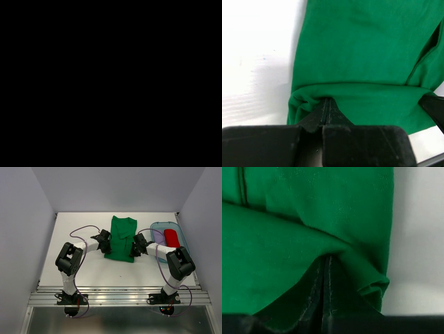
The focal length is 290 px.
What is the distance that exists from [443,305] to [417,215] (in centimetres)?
5.0

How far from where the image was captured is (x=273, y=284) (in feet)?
0.54

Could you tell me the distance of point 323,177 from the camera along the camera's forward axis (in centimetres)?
12.8

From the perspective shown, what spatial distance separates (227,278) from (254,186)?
60 millimetres

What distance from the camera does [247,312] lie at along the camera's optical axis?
18.0 centimetres

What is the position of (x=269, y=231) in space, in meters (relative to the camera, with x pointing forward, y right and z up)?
(0.149, -0.032, 0.010)

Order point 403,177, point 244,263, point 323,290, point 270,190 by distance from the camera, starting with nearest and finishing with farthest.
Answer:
1. point 323,290
2. point 403,177
3. point 270,190
4. point 244,263

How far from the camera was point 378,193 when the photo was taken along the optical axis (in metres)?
0.12

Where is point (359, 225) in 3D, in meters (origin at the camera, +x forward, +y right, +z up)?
(0.131, 0.012, 0.011)

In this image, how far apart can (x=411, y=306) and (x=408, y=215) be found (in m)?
0.05

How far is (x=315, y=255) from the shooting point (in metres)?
0.14

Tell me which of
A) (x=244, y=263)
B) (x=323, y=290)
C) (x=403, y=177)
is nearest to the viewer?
(x=323, y=290)

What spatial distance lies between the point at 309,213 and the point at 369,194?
31mm

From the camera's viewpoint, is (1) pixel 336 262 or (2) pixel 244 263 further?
(2) pixel 244 263

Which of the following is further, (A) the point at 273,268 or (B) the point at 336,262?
(A) the point at 273,268

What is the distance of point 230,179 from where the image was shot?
0.15 metres

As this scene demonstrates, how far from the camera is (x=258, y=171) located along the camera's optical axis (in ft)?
0.47

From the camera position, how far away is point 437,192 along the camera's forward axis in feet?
0.39

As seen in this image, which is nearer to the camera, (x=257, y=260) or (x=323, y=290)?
(x=323, y=290)

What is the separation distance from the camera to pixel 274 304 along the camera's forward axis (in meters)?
0.09

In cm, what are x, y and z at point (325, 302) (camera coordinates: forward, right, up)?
(9.0, -0.2, -1.5)

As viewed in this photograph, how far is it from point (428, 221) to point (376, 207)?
2.5 cm

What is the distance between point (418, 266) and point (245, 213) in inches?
3.63
